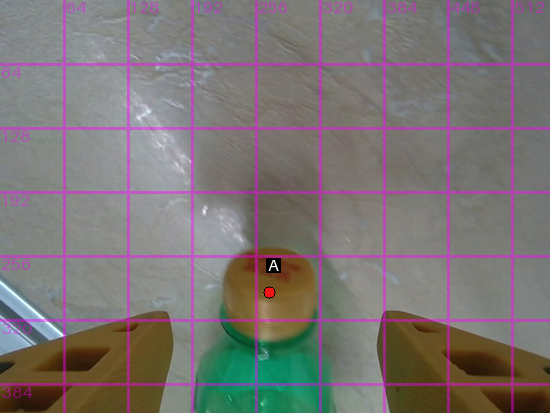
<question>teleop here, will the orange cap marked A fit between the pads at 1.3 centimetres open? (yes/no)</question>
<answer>No</answer>
